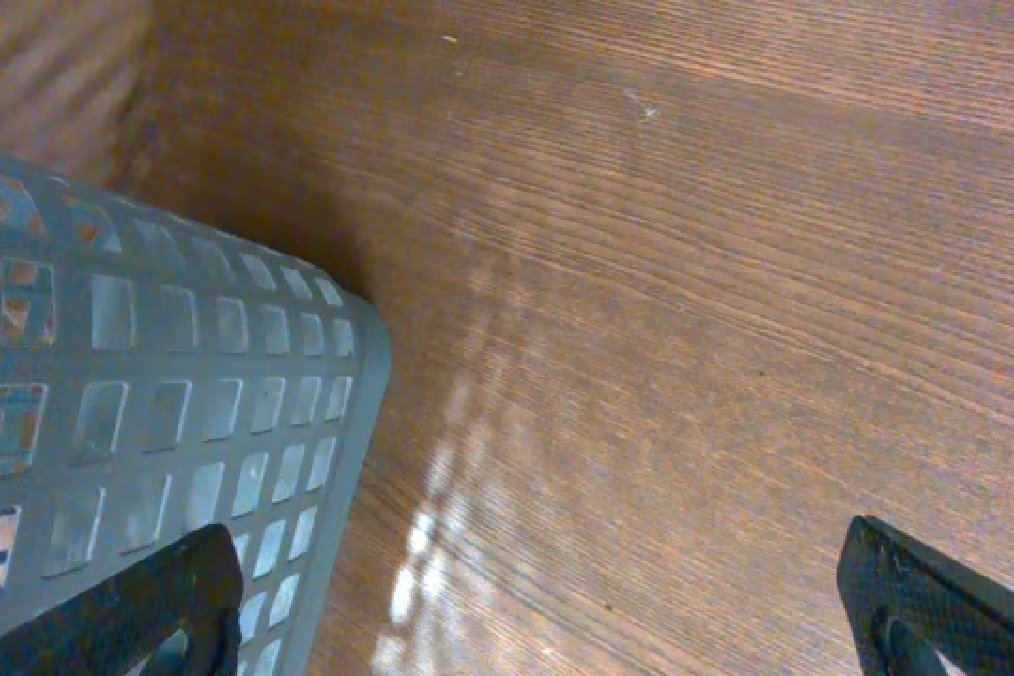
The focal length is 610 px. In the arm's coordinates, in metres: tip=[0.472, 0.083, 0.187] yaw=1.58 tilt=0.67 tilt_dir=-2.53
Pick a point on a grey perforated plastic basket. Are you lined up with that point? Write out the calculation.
Grey perforated plastic basket: at (164, 357)
Where the gripper would land if lowered vertically: (719, 449)
Error right in the picture ≈ -0.154 m
Error up in the picture ≈ 0.034 m
Picture right, in the arm's axes = (cos(yaw), sin(yaw)) = (cos(1.58), sin(1.58)) = (-0.009, 1.000)
Picture up, in the arm's axes = (-sin(yaw), cos(yaw)) = (-1.000, -0.009)
Move = error right × picture right + error up × picture up = -0.154 × (-0.009, 1.000) + 0.034 × (-1.000, -0.009) = (-0.033, -0.154) m
Target = tip + move = (0.472, 0.083) + (-0.033, -0.154) = (0.439, -0.071) m
Distance to move = √((-0.033)² + (-0.154)²) = 0.157 m
Lined up (within 0.02 m)? 0.157 ≥ 0.02, so no
